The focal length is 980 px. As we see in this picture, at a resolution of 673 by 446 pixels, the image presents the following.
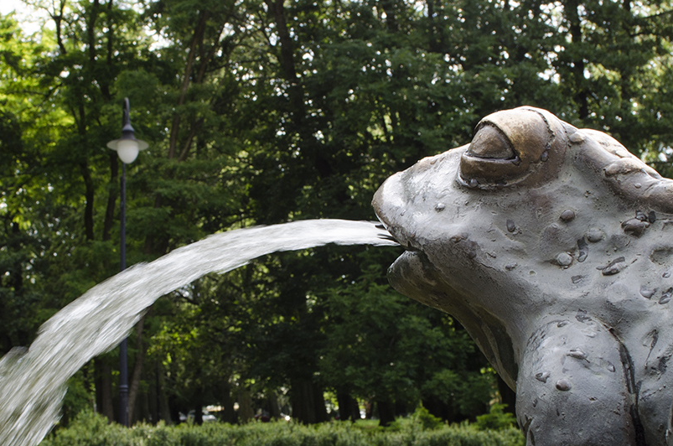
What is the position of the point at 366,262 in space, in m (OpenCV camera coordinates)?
(0.73, 0.98, 23.95)

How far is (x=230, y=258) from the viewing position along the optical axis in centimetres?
380

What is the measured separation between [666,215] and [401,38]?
21.6 metres

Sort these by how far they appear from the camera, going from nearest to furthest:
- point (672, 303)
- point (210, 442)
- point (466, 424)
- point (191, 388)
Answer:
1. point (672, 303)
2. point (210, 442)
3. point (466, 424)
4. point (191, 388)

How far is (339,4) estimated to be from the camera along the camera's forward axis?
1053 inches

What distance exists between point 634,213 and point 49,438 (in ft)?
42.8

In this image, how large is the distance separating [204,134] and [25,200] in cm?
810

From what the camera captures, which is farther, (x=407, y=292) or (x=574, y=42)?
(x=574, y=42)

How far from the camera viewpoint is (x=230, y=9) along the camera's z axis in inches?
1035

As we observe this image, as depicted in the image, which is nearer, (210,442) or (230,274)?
(210,442)

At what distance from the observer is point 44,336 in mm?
3620

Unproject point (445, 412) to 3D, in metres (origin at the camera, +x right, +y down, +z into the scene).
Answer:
(2.69, 4.72, 24.40)

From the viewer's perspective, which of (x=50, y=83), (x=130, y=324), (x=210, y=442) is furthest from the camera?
(x=50, y=83)

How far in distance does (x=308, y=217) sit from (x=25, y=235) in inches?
404

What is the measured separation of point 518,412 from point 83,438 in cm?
1258

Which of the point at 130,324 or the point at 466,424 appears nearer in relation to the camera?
the point at 130,324

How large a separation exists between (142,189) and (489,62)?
9176mm

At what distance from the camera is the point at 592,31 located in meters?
25.3

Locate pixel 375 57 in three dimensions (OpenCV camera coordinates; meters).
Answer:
(0.92, -3.98, 23.77)

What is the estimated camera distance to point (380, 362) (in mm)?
22197

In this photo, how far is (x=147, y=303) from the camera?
3.74 meters

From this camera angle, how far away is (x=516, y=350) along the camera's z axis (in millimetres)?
2803

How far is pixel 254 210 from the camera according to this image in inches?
1104
